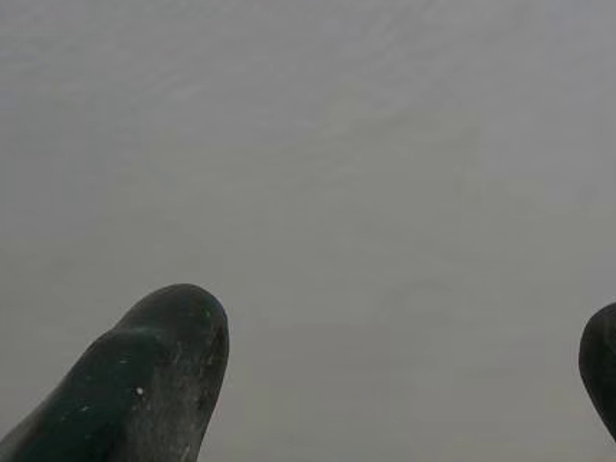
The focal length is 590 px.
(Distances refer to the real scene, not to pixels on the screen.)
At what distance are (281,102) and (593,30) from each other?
136 millimetres

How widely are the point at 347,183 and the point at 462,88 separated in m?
0.074

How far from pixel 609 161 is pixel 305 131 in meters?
0.150

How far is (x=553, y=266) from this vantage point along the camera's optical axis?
1.067 ft

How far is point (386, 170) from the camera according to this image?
0.949 feet

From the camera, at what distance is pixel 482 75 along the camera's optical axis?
253 millimetres

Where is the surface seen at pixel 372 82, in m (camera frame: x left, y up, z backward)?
(-0.029, 0.065, -0.259)

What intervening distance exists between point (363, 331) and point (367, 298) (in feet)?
0.105

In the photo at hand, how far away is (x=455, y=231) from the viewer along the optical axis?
12.30 inches

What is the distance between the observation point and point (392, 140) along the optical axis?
0.911ft

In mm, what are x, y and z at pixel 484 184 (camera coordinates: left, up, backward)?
(-90, 23, -291)

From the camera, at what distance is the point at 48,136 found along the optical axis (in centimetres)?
29.1

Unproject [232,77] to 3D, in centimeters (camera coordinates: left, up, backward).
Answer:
(3.2, 6.7, -26.3)

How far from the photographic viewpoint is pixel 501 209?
0.985ft

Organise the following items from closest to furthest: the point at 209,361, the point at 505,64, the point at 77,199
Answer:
the point at 209,361
the point at 505,64
the point at 77,199

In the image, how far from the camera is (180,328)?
3.37 inches

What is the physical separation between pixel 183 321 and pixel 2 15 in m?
0.220

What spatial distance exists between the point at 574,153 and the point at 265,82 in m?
0.151

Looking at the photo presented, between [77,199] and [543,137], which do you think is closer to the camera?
[543,137]

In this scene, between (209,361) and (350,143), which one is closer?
(209,361)

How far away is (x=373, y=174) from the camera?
29.2cm

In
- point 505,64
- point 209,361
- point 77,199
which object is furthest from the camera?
point 77,199

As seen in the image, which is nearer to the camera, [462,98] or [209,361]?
[209,361]
